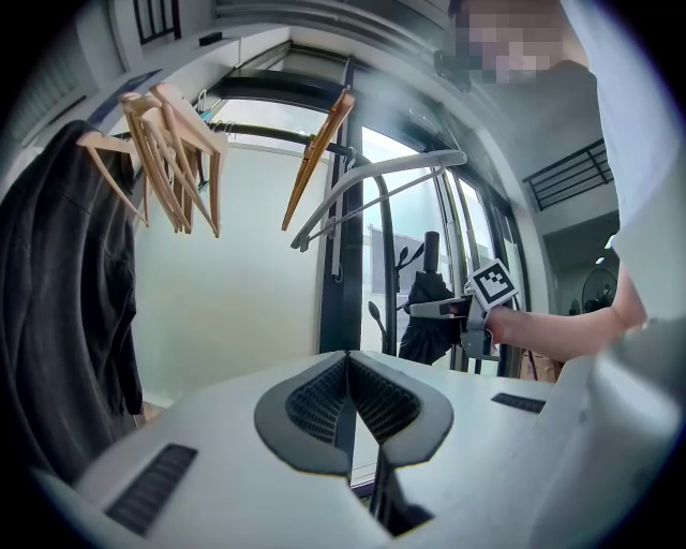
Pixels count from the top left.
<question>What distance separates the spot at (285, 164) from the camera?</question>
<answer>Approximately 664 millimeters.</answer>
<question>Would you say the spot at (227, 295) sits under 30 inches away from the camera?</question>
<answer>yes</answer>
